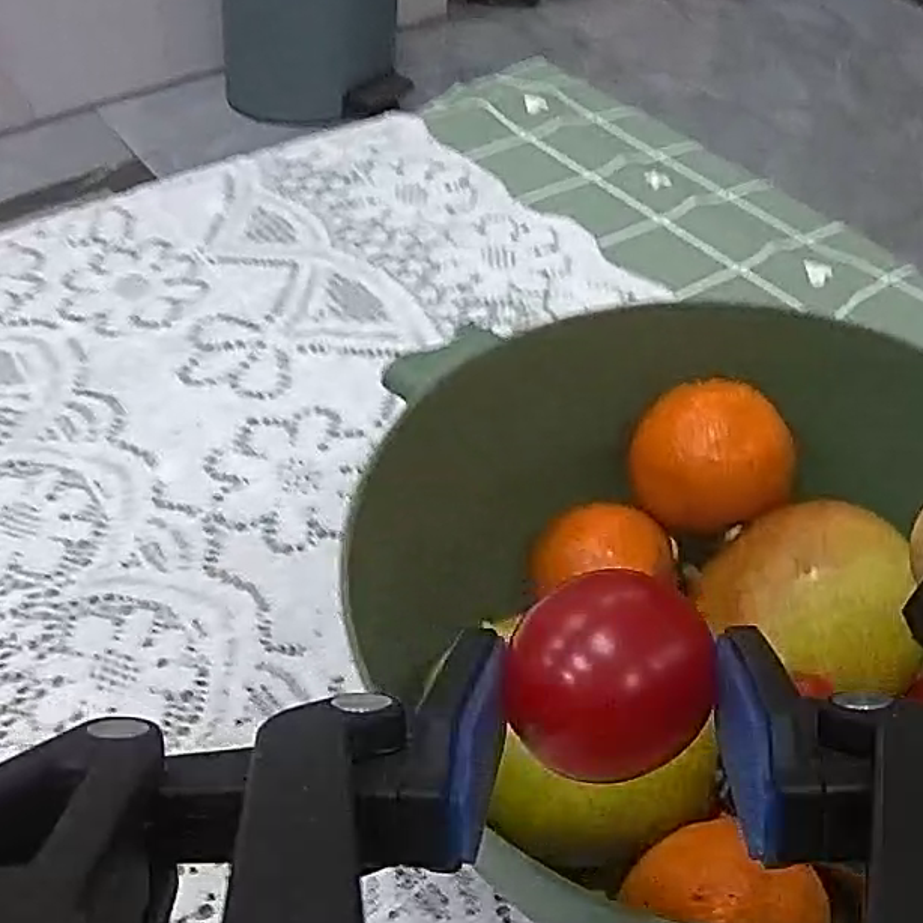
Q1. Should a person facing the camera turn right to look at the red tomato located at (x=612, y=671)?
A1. No.

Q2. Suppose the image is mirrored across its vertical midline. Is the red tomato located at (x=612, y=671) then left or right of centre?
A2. Left.

